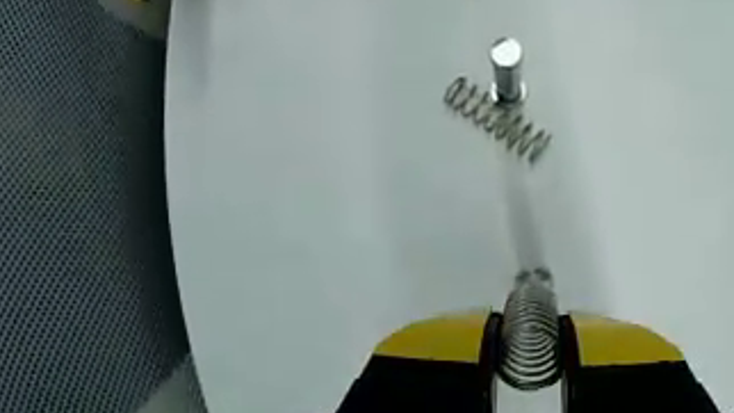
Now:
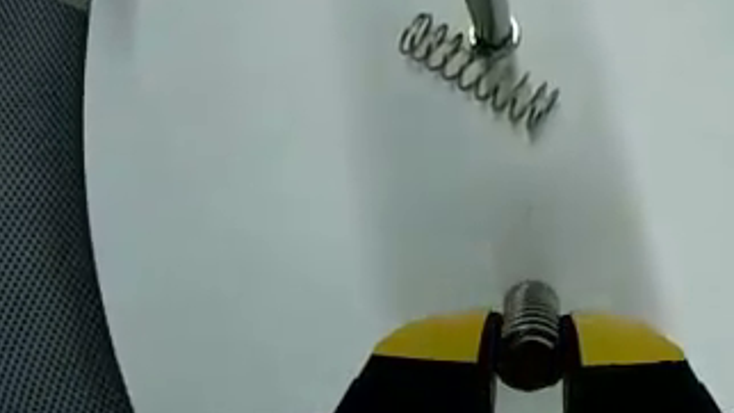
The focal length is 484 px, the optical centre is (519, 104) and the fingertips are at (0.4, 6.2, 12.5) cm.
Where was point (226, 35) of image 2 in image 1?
[299, 77]
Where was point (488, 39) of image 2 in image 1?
[506, 96]
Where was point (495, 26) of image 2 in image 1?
[511, 89]
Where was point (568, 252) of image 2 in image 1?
[557, 263]
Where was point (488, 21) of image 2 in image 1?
[507, 88]
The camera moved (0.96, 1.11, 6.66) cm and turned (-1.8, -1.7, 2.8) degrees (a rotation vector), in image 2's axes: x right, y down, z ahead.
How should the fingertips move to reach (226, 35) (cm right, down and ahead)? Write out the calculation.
Same point in image 1: (299, 77)
Lens distortion: too large to triangulate
Depth by eye ≈ 16.4 cm
Right of the camera ≈ -11.5 cm
Down from the camera ≈ -2.7 cm
Offset = (right, down, depth) - fingertips = (-11.5, -2.7, 16.4) - (0.4, 6.2, 12.5) = (-11.9, -8.9, 3.9) cm
If I closed now, would that point be between the fingertips? no
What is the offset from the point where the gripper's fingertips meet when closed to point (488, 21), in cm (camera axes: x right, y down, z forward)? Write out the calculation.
Same point in image 1: (507, 88)
Lens distortion: small
Without the rotation = (507, 88) rotated by (1.8, 1.7, -2.8) degrees = (520, 73)
Disparity in y = 73 - 21 = 52 px
Pixels from centre = 73 - 104 = -31 px
Depth = (focal length · move down - pixels from centre · move ahead) / disparity = (484 · 1.11 - (-31) · 6.66) / 52 = (537.24 - (-206.46)) / 52 = 743.7 / 52 = 14.3 cm
Right of the camera = (x - centre x) · depth / focal length = (488 - 519) · 14.3 / 484 = -0.9 cm
Down from the camera = (y - centre y) · depth / focal length = (21 - 104) · 14.3 / 484 = -2.5 cm
Offset = (right, down, depth) - fingertips = (-0.9, -2.5, 14.3) - (0.4, 6.2, 12.5) = (-1.3, -8.7, 1.8) cm
If I closed now, would that point be between the fingertips? no
